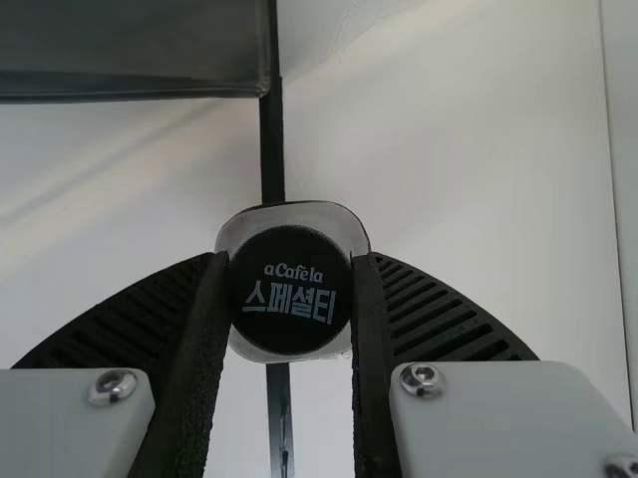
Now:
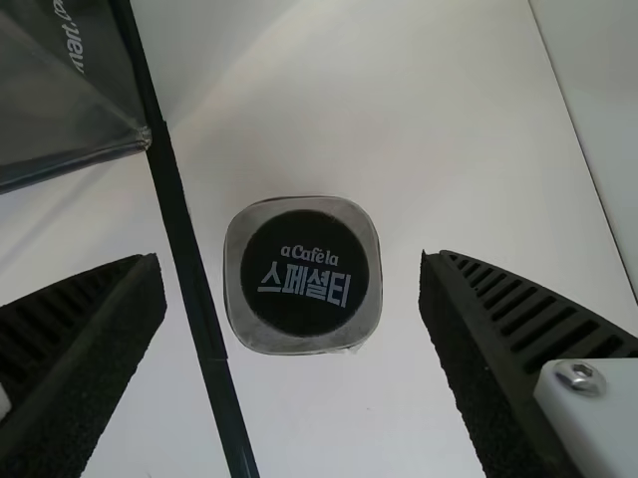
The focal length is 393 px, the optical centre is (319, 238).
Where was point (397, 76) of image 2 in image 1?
[485, 93]
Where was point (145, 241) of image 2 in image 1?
[239, 177]
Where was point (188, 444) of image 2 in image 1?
[237, 361]
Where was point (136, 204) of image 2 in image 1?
[239, 143]
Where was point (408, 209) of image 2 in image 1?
[467, 209]
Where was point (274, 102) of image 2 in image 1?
[378, 87]
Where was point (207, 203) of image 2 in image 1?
[301, 158]
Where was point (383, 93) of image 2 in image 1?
[470, 105]
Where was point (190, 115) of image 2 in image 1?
[304, 78]
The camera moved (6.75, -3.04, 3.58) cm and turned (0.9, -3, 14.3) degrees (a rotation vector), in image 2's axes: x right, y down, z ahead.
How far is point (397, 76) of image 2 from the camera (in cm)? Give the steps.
Same point in image 1: (485, 93)
Lens distortion: small
With the camera's turn undone = (485, 93) rotated by (-0.9, 3, -14.3) degrees = (467, 57)
Disparity in x = 467 − 397 = 70 px
Pixels from centre = 467 − 319 = 148 px
Depth = (focal length × move right − pixels from centre × move ahead) / disparity = (393 × 6.75 − 148 × 3.58) / 70 = (2652.75 − 529.84) / 70 = 2122.91 / 70 = 30.3 cm
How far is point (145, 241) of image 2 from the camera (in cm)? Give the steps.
Same point in image 1: (239, 177)
Lens distortion: small
With the camera's turn undone = (239, 177) rotated by (-0.9, 3, -14.3) degrees = (249, 203)
Disparity in x = 249 − 145 = 104 px
Pixels from centre = 249 − 319 = -70 px
Depth = (focal length × move right − pixels from centre × move ahead) / disparity = (393 × 6.75 − (-70) × 3.58) / 104 = (2652.75 − (-250.6)) / 104 = 2903.35 / 104 = 27.9 cm
